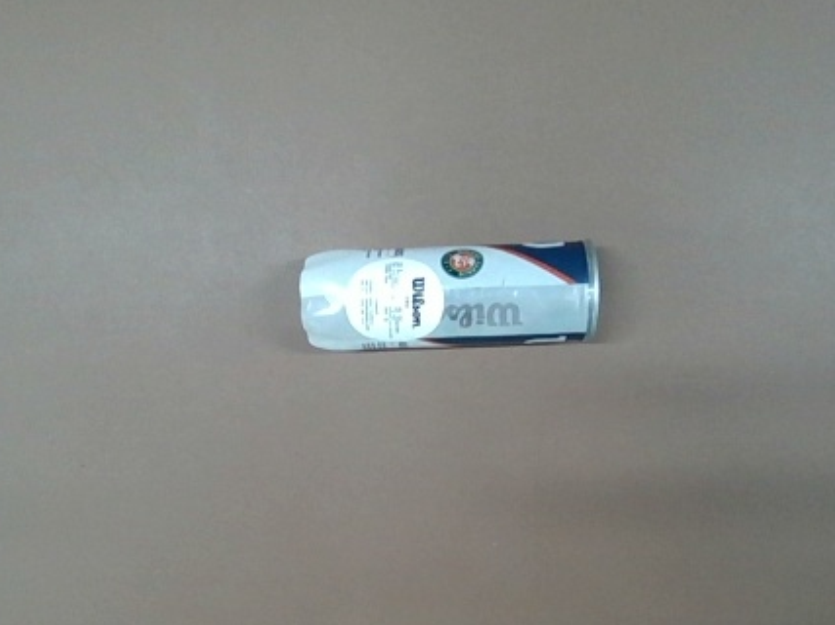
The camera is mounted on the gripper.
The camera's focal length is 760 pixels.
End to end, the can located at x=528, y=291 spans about 21.0 centimeters.
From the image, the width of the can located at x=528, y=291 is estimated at 7.1 centimeters.
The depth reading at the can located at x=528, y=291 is 53.0 centimeters.
